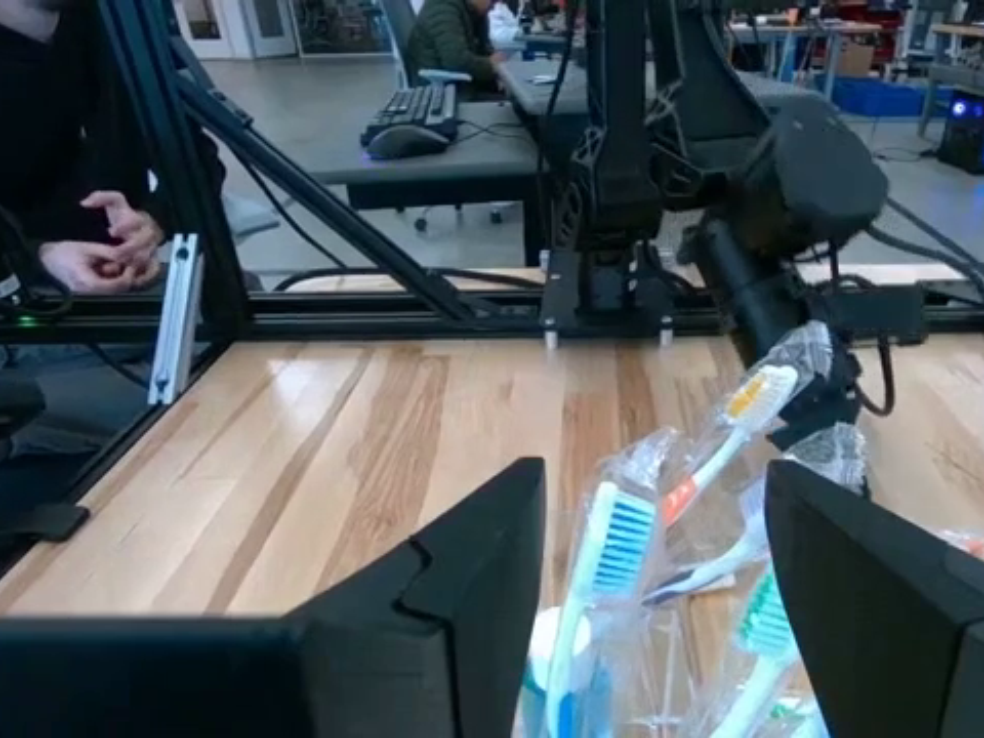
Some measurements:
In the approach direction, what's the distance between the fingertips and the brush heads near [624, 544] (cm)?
5.2
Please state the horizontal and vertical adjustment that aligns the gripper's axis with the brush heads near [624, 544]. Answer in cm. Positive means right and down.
(-0.3, 4.9)
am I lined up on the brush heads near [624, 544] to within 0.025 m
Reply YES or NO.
NO
